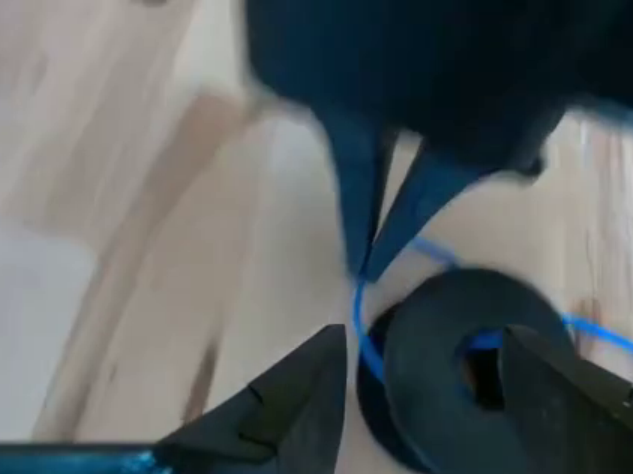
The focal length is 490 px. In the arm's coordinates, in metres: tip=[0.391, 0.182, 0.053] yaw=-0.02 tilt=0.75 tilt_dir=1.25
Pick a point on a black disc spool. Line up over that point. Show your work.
Black disc spool: pixel (434, 413)
Spot straight below the gripper: (374, 379)
Gap right in the image ≈ 0.018 m
Gap up in the image ≈ -0.011 m
Image right, in the arm's axes = (cos(yaw), sin(yaw)) = (cos(-0.02), sin(-0.02)) = (1.000, -0.020)
Image up, in the arm's axes = (-sin(yaw), cos(yaw)) = (0.020, 1.000)
Move = gap right · image right + gap up · image up = 0.018 · (1.000, -0.020) + (-0.011) · (0.020, 1.000) = (0.018, -0.011) m
Target = tip + move = (0.391, 0.182) + (0.018, -0.011) = (0.409, 0.171) m
Length of the move = √(0.018² + (-0.011)²) = 0.021 m
Already lined up (within 0.02 m)? 0.021 ≥ 0.02, so no
